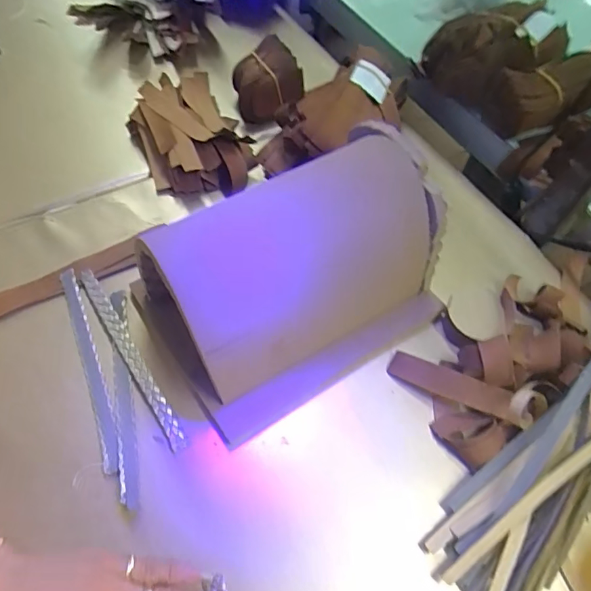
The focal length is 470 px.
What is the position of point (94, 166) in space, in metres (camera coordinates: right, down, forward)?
(-0.207, -0.132, 0.481)

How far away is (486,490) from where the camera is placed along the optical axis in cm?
30.7

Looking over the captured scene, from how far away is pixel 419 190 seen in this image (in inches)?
13.25

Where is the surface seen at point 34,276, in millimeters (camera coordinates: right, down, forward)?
(-222, -16, 389)

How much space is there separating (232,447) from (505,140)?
387 mm

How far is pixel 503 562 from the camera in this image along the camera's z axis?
283 millimetres

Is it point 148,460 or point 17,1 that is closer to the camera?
point 148,460

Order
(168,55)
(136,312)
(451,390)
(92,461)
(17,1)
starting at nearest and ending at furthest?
1. (92,461)
2. (451,390)
3. (136,312)
4. (168,55)
5. (17,1)

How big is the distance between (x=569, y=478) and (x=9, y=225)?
48.9 centimetres

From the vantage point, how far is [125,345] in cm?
35.1

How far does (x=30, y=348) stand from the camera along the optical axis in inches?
14.16

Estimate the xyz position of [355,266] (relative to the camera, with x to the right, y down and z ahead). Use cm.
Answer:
(4.6, -2.1, 36.4)

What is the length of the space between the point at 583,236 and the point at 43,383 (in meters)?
0.47

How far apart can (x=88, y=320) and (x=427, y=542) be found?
0.29 meters

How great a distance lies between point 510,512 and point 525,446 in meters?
0.05

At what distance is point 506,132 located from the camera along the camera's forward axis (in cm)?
46.5

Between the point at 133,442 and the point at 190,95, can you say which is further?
the point at 190,95

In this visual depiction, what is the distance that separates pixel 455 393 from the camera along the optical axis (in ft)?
1.11

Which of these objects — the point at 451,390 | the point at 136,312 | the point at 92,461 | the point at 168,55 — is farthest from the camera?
the point at 168,55

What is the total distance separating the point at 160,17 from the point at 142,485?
54.0 centimetres

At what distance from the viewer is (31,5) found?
2.019 ft

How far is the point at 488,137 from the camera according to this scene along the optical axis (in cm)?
48.3
